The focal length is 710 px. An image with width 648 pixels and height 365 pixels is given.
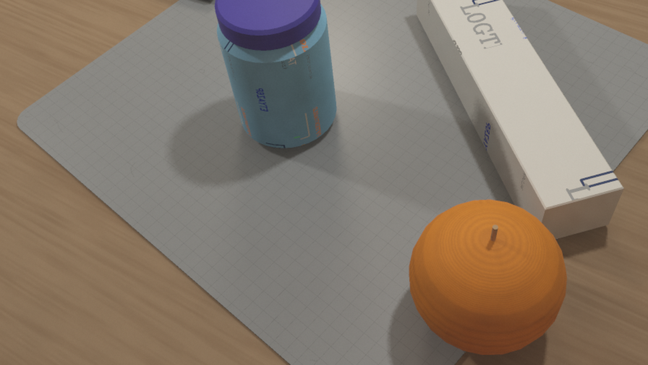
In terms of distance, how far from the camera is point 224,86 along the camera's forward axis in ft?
1.652

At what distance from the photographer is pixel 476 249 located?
32.7 centimetres

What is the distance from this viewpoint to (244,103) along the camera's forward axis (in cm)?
43.6

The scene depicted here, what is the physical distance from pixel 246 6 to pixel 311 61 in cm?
4.8

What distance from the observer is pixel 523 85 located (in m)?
0.428

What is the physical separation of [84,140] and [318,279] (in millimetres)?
199

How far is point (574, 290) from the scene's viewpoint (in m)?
0.388

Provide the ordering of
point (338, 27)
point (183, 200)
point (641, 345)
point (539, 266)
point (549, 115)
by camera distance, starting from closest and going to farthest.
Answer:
point (539, 266) < point (641, 345) < point (549, 115) < point (183, 200) < point (338, 27)

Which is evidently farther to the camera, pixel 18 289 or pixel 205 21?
pixel 205 21

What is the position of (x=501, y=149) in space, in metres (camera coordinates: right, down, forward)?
(0.105, -0.020, 0.419)

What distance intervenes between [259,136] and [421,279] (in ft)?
0.535

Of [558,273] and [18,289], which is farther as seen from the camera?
[18,289]

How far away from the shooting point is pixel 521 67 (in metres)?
0.437

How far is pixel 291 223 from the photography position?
0.429 metres

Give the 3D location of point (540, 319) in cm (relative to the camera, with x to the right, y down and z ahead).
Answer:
(10.0, 6.4, 32.7)

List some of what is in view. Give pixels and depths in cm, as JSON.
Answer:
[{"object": "box", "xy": [521, 116], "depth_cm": 41.4}, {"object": "jar", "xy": [278, 68], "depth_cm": 40.0}]

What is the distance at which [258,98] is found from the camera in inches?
16.62

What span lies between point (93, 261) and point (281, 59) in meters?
0.168
